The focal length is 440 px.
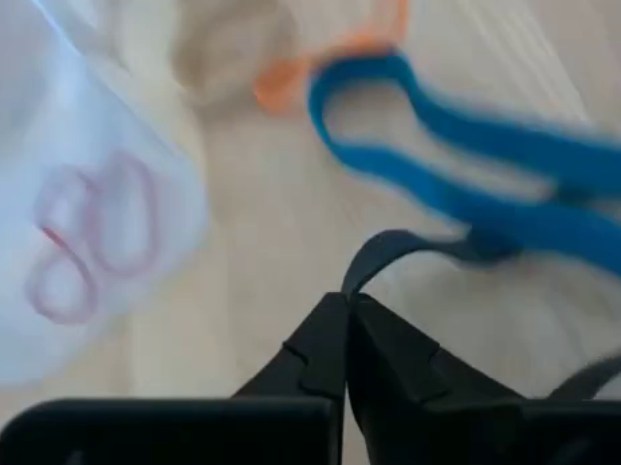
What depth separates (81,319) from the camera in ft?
0.593

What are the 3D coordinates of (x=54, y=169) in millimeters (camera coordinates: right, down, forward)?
(-135, -33, 224)

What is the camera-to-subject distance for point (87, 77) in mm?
243

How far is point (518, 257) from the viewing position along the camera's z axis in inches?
4.96

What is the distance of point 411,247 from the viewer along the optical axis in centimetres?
13.5

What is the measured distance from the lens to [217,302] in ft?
0.515

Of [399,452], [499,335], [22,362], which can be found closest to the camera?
[399,452]

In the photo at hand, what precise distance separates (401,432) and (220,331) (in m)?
0.097

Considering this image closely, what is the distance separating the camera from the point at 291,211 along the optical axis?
160 millimetres

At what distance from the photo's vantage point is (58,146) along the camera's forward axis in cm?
23.0

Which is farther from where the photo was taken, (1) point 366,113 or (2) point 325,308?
(1) point 366,113

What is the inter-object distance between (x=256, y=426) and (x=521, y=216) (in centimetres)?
11.4

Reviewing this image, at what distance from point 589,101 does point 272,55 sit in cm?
12.9

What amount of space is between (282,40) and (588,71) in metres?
0.125

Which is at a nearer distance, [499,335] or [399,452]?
[399,452]

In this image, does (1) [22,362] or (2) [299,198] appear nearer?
(2) [299,198]

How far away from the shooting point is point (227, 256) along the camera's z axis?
0.165 meters

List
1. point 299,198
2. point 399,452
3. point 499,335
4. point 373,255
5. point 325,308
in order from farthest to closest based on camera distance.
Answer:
point 299,198
point 373,255
point 499,335
point 325,308
point 399,452

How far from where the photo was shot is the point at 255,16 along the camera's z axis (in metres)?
0.214

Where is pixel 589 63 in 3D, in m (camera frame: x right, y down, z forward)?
(0.090, -0.055, 0.141)

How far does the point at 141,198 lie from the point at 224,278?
0.213 feet

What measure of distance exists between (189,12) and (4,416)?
0.698ft

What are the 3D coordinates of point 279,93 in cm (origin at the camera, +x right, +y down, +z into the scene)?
(-1.4, -6.1, 18.9)
